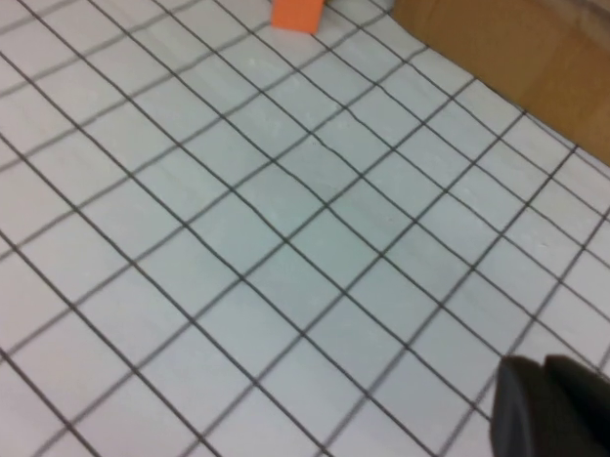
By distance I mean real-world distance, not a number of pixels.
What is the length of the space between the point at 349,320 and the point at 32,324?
0.568ft

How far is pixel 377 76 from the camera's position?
0.472 m

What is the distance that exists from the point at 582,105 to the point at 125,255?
0.351 meters

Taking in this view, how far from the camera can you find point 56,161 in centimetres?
36.4

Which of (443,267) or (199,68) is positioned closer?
(443,267)

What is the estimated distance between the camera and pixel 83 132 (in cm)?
38.0

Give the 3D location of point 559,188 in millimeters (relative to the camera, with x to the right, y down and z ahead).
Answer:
(192, -30, 453)

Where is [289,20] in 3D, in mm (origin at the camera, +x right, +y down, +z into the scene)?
(-12, -162, 465)

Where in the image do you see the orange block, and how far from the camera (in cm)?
(296, 11), 45.8 cm

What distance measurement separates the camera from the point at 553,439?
83 mm

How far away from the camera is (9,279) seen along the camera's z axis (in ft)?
1.046

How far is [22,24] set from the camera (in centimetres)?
41.5

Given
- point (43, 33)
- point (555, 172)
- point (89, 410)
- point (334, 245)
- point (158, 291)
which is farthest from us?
point (555, 172)

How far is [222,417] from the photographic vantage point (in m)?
0.305

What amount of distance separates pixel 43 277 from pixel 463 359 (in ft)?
0.802

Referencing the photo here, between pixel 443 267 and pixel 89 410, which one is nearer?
pixel 89 410

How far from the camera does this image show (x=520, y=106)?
49.0cm

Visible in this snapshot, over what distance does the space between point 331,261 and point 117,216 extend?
0.132 metres
